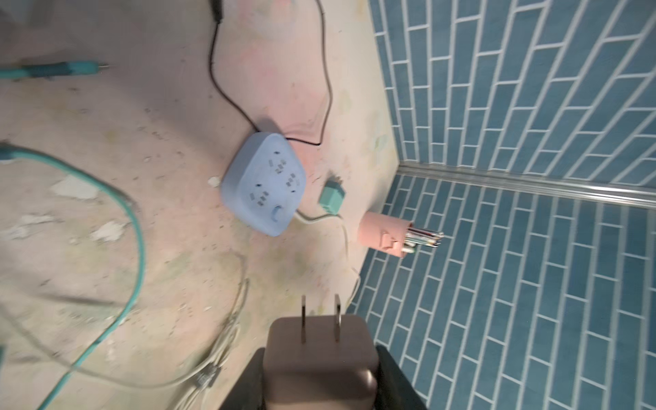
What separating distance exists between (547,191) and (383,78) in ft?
1.70

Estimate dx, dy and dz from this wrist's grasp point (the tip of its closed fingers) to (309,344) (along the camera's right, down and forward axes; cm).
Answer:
(-0.4, -0.9, -1.3)

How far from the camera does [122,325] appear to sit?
0.20m

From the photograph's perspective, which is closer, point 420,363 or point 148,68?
point 148,68

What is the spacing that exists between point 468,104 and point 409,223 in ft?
0.92

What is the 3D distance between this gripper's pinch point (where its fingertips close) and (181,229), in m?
0.19

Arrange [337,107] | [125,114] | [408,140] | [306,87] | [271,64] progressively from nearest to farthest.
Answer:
[125,114] → [271,64] → [306,87] → [337,107] → [408,140]

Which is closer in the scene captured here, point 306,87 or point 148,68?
point 148,68

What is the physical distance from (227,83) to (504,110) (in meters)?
0.56

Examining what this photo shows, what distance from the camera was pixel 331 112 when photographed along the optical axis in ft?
1.23

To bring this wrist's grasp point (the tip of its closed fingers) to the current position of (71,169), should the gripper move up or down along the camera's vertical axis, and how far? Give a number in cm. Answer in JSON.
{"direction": "up", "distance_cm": 8.2}

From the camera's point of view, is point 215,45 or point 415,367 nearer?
point 215,45

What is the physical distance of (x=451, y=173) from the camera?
724 millimetres

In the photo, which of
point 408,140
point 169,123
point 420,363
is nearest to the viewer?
point 169,123

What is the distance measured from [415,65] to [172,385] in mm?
642

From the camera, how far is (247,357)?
34.3 centimetres

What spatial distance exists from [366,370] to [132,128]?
0.21 metres

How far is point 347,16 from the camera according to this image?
1.158ft

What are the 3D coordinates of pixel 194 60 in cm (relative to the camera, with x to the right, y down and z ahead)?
(-10.8, -12.8, 19.7)

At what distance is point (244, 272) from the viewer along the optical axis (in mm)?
300

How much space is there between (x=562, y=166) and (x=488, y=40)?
368mm

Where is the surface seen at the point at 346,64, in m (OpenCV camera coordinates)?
(0.043, -0.241, 0.379)

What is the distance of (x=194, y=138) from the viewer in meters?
0.21

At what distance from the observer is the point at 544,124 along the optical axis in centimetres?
48.0

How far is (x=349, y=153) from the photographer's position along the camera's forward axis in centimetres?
45.8

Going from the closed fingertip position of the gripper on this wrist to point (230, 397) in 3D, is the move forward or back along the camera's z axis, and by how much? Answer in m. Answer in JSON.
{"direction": "back", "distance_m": 0.028}

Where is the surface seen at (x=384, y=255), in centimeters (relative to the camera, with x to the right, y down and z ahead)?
(21.0, 11.1, 75.1)
